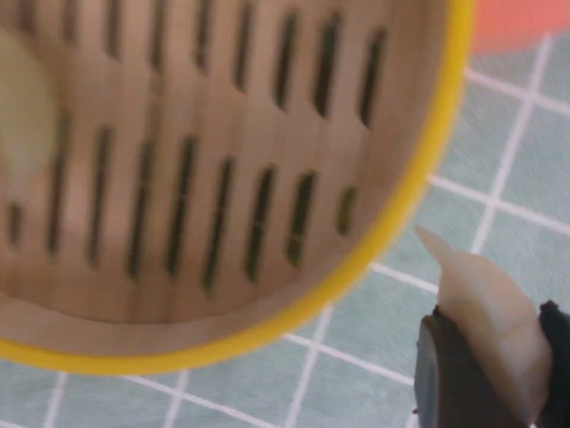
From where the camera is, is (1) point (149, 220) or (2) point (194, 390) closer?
(1) point (149, 220)

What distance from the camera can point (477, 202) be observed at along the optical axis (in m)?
0.207

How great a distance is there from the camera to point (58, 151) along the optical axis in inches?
7.11

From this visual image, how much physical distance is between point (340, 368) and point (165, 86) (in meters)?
0.130

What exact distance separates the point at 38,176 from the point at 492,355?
0.497ft

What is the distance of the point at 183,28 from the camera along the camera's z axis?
170 millimetres

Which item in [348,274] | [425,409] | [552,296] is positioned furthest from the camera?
[552,296]

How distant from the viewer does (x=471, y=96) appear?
0.654 feet

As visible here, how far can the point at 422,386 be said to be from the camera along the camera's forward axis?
8.9 cm

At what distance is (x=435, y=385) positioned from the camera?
0.279ft

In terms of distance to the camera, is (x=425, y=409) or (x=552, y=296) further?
(x=552, y=296)

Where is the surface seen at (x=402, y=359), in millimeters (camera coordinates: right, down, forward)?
(48, 60, 219)

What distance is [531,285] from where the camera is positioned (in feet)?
0.697

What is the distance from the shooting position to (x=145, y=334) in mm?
176

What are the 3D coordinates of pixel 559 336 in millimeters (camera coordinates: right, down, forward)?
(49, 22, 97)

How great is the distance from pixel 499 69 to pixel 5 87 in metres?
0.169

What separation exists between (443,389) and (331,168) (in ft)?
0.327

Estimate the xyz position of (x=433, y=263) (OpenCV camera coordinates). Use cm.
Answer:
(5.9, 2.0, 21.2)

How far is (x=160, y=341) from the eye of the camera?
167 millimetres

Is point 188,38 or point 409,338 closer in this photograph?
point 188,38

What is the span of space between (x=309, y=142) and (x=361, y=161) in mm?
18

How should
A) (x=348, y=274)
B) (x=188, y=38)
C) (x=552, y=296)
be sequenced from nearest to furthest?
(x=348, y=274)
(x=188, y=38)
(x=552, y=296)

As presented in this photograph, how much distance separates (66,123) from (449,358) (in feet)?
0.469
